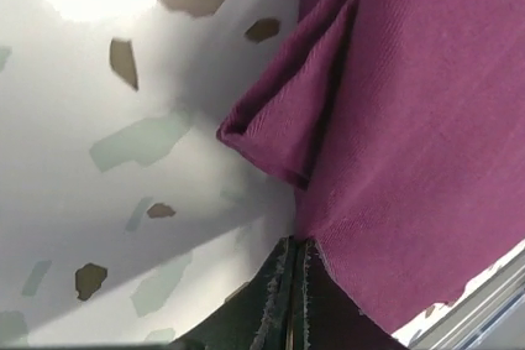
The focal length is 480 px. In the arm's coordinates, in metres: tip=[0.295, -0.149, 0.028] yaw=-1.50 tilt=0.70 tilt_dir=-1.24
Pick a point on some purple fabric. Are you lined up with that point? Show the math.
Purple fabric: pixel (504, 14)
Going straight down, the gripper lands at: (265, 209)
Error right in the picture ≈ 0.072 m
Error up in the picture ≈ 0.058 m
Picture right, in the arm's axes = (cos(yaw), sin(yaw)) = (cos(-1.50), sin(-1.50)) = (0.071, -0.997)
Picture up, in the arm's axes = (-sin(yaw), cos(yaw)) = (0.997, 0.071)
Move = error right * picture right + error up * picture up = 0.072 * (0.071, -0.997) + 0.058 * (0.997, 0.071) = (0.063, -0.068) m
New position = tip + move = (0.295, -0.149) + (0.063, -0.068) = (0.358, -0.217) m
Length of the move = sqrt(0.063^2 + (-0.068)^2) = 0.093 m
Lined up (within 0.02 m)? 0.093 >= 0.02, so no
